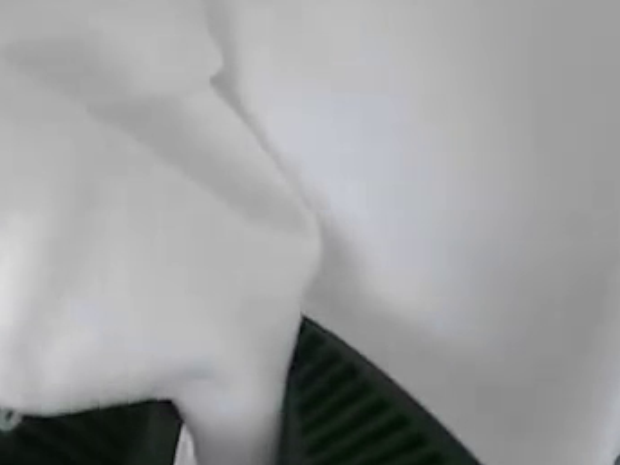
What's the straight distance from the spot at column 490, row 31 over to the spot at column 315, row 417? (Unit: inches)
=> About 2.9 inches
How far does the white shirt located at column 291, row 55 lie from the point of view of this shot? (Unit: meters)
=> About 0.141 meters
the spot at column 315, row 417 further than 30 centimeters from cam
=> No
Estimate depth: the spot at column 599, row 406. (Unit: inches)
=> About 6.9 inches
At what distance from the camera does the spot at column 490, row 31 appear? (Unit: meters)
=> About 0.143 meters
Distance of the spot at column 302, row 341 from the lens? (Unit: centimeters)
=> About 14.2 centimeters
